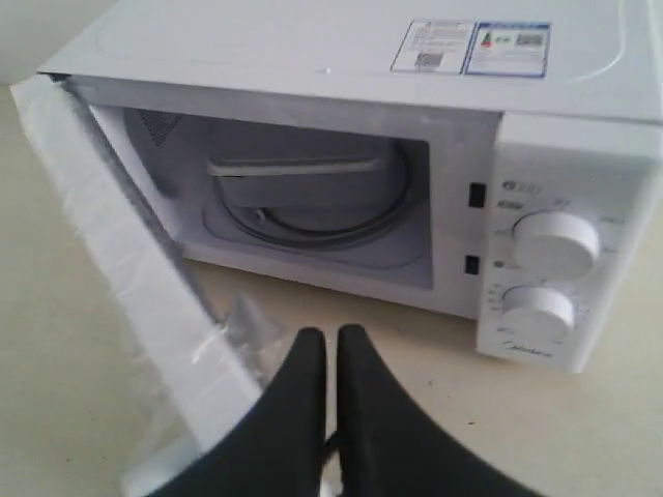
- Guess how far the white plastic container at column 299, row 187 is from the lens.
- 19.9 inches
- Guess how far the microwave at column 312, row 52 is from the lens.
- 13.8 inches
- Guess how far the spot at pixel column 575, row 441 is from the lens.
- 15.6 inches
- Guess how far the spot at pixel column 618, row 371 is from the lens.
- 16.9 inches
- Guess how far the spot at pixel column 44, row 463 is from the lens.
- 17.9 inches
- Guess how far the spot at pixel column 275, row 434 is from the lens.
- 2.9 inches
